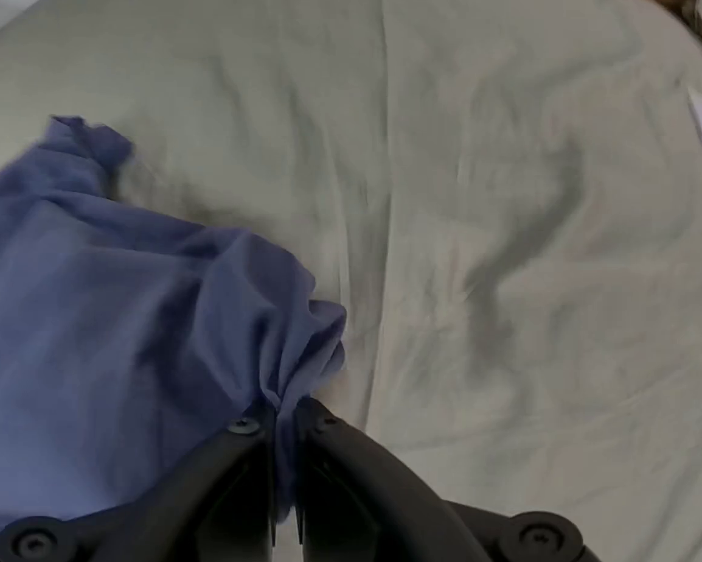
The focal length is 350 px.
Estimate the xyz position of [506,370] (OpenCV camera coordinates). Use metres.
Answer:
(0.078, 0.044, 0.160)

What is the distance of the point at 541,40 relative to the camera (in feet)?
0.815

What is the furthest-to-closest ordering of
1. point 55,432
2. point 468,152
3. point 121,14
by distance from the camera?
point 121,14 > point 468,152 > point 55,432

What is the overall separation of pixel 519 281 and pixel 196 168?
210 mm

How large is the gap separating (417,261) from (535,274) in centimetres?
6.7

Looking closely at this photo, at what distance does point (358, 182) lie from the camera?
19.6 cm

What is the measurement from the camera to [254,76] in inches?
9.29

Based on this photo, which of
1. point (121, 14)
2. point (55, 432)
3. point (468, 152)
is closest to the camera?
point (55, 432)

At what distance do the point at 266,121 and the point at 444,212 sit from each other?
0.442ft

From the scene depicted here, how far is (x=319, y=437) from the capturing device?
0.079 meters

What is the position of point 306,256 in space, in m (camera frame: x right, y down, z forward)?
(-0.023, -0.013, 0.182)

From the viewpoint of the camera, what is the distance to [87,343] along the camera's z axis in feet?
0.452

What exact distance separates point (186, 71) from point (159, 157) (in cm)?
10.6

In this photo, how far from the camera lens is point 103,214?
0.543 feet

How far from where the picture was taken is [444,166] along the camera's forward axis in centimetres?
19.8

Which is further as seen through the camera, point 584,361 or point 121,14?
point 121,14

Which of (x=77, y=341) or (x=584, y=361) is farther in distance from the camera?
(x=584, y=361)

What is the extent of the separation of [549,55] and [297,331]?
1.054 ft

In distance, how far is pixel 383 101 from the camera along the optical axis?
0.717ft

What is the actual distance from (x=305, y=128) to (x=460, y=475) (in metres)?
0.219

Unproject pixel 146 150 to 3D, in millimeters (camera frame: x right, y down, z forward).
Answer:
(-151, -98, 216)

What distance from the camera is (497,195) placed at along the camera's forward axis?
7.52 inches
